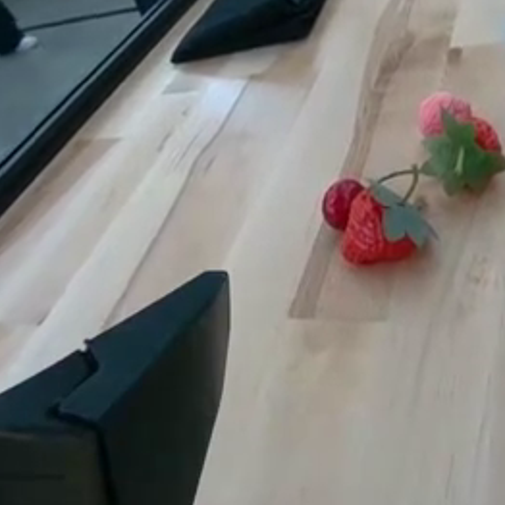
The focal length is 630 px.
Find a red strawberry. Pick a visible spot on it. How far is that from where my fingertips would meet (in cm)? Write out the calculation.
Where the fingertips would meet: at (375, 299), depth ≈ 11.0 cm
Red strawberry: at (340, 195), depth ≈ 29.3 cm
Ahead = object depth − fingertip depth = 29.3 − 11.0 = 18.3 cm
Right of the fingertips ≈ 0.0 cm
Down from the fingertips ≈ -1.6 cm
Straight-line distance = √(ahead² + right² + down²) = √(18.3² + 0.0² + (-1.6)²) = 18.4 cm
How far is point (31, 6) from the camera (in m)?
3.837
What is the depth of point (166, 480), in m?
0.076
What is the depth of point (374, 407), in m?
0.230
